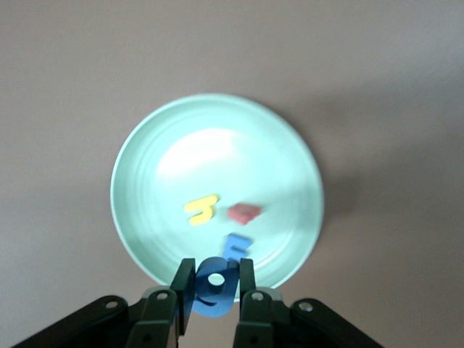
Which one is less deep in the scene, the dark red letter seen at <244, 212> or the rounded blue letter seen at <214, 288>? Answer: The rounded blue letter
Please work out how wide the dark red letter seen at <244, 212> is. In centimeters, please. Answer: 2.0 cm
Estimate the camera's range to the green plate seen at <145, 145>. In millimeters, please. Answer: 270 mm
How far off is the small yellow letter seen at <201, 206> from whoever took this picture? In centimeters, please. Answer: 28.1 cm
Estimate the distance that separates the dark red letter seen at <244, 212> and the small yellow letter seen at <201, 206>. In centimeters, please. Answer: 4.3 cm
